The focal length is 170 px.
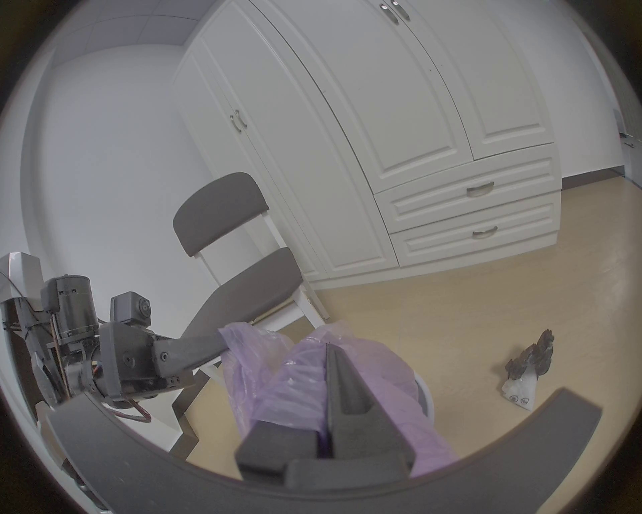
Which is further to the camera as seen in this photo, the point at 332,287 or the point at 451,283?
the point at 332,287

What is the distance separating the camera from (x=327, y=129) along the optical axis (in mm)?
566

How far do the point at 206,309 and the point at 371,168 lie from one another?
2.445 feet

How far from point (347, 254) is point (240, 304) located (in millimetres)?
601

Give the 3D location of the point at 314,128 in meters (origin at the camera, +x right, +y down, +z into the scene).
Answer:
(-0.028, -0.504, 0.581)

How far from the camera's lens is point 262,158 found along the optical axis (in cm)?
73.1

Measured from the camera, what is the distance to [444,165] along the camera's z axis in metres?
0.48

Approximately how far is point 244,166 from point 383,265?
2.852 feet

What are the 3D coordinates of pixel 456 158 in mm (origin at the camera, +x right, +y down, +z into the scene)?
(463, -341, 450)

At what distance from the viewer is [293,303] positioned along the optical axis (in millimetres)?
377

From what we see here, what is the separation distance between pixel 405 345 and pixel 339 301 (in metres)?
0.46

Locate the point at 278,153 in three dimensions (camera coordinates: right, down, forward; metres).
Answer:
(-0.193, -0.466, 0.693)

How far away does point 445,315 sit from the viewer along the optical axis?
53.6cm

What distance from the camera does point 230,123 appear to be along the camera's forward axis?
2.203ft

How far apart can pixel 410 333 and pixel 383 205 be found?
19.60 inches

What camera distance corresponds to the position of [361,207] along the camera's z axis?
69.9cm

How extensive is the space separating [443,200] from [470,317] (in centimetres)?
42.8

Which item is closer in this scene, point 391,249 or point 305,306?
point 305,306

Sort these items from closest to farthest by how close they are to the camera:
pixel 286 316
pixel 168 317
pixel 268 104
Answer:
pixel 286 316, pixel 268 104, pixel 168 317

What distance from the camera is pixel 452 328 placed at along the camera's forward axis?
1.569 ft

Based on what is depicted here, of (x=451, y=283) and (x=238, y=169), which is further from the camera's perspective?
(x=238, y=169)

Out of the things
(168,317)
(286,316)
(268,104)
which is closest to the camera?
(286,316)

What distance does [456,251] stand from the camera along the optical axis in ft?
2.07
